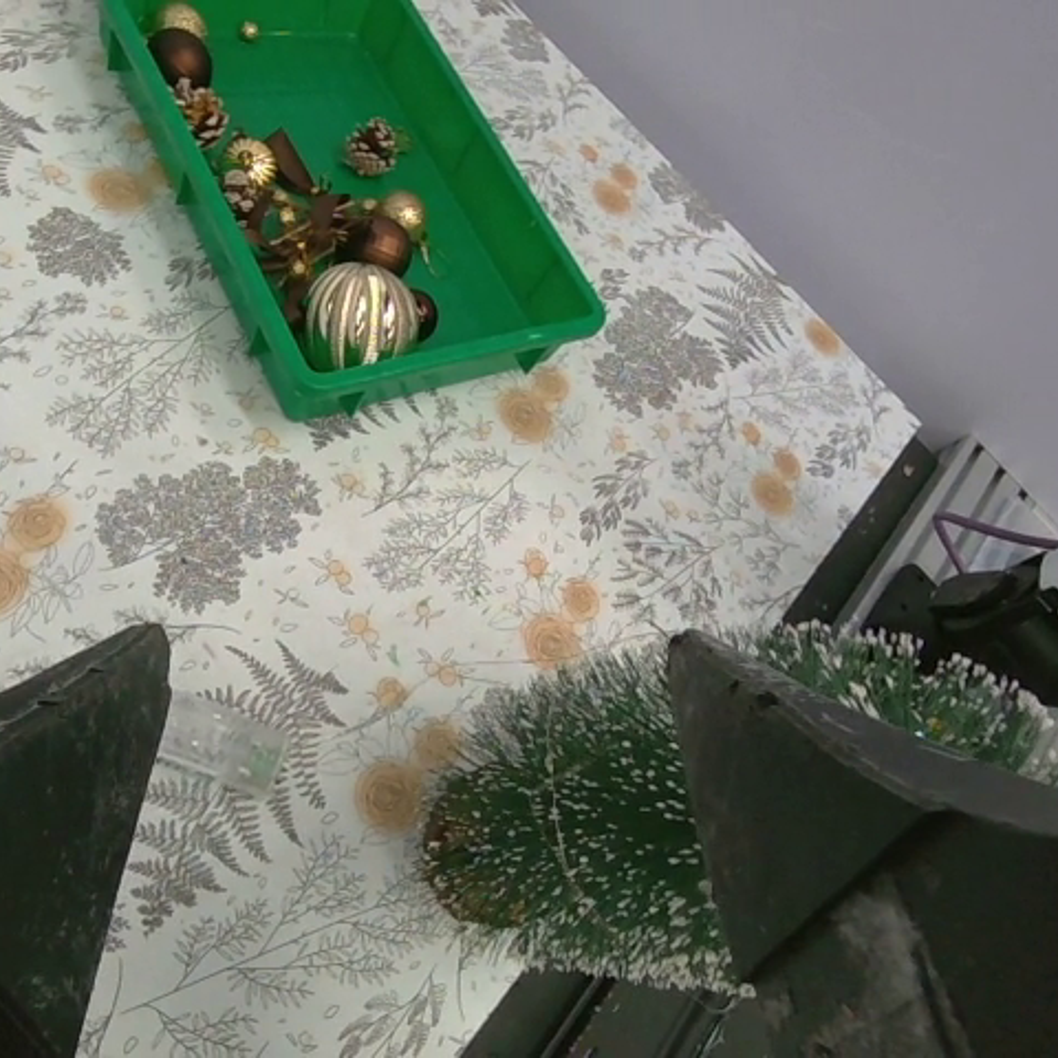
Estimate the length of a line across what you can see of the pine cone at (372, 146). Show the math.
Actual span ≈ 3.9 cm
Endpoints: (372, 120), (372, 175)
Span in the image = 175 − 120 = 55 px
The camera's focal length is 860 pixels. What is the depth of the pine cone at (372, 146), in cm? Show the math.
Depth = focal length × actual span ÷ span in the image = 860 × 3.9 ÷ 55 = 61.0 cm
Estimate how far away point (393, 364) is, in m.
0.511
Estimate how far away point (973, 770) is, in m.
0.085
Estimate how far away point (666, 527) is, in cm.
62.5
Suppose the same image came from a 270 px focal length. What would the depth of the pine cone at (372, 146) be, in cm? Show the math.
Depth = focal length × actual span ÷ span in the image = 270 × 3.9 ÷ 55 = 19.1 cm
